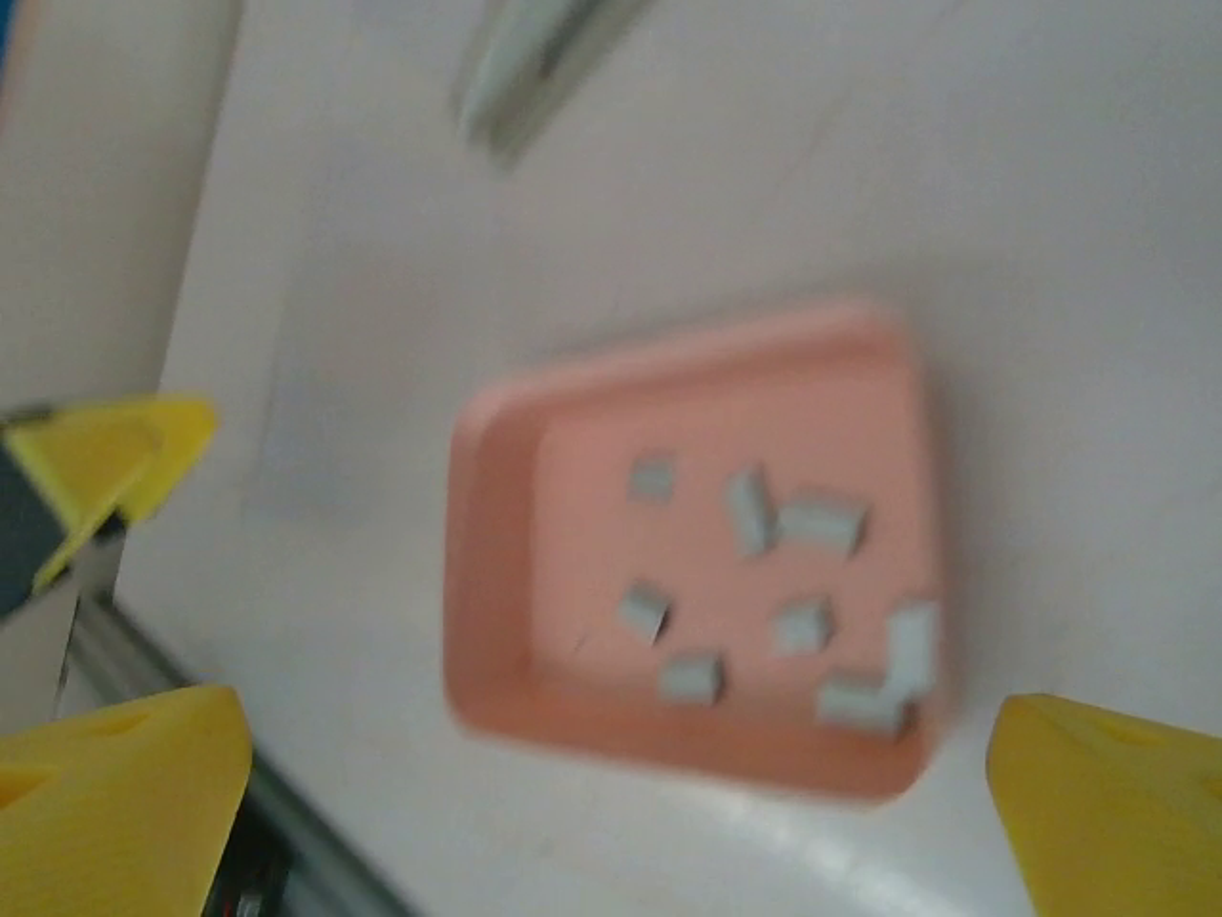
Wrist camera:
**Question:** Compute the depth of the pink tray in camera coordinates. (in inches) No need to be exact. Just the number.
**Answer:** 10

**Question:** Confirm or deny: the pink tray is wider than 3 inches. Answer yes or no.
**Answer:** yes

